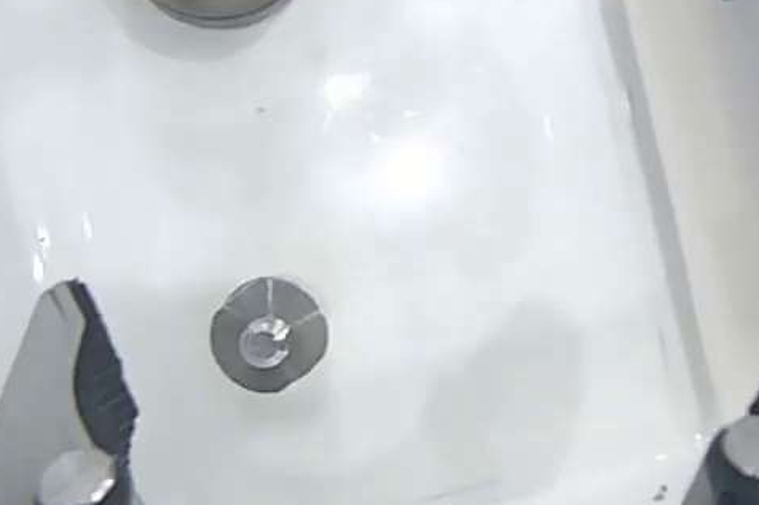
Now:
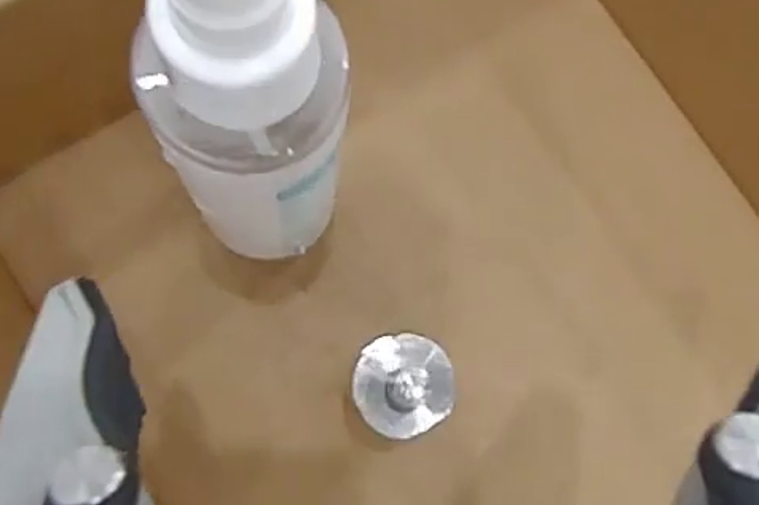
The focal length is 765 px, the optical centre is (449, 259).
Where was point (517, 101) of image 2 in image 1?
out of view
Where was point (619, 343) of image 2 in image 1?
out of view
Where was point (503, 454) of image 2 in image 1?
out of view
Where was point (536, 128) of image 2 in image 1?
out of view
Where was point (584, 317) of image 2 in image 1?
out of view
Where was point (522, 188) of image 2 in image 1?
out of view
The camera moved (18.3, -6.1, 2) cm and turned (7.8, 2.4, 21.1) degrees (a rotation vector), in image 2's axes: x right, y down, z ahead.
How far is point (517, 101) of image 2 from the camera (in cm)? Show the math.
In image 1: out of view, so can't triangulate
Depth: about 24.3 cm
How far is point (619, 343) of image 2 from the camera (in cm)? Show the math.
In image 1: out of view, so can't triangulate
Depth: about 23.4 cm
